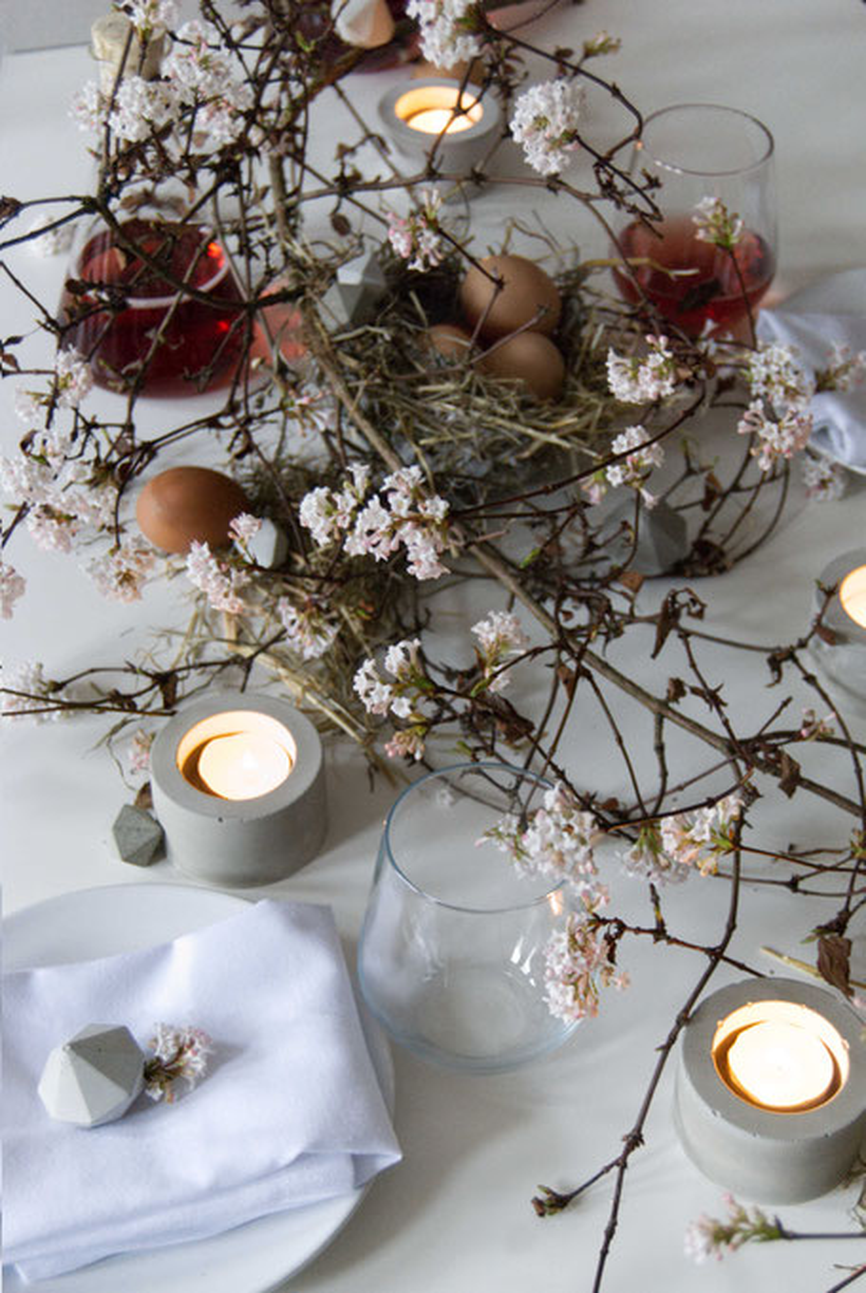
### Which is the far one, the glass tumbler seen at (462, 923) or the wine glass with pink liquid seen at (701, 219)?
the wine glass with pink liquid

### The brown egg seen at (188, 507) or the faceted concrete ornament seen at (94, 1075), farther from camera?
the brown egg

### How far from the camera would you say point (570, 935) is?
80.6 centimeters

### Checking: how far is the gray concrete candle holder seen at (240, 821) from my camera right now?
89.7 centimeters

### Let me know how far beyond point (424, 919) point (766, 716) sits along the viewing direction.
16.9 centimeters

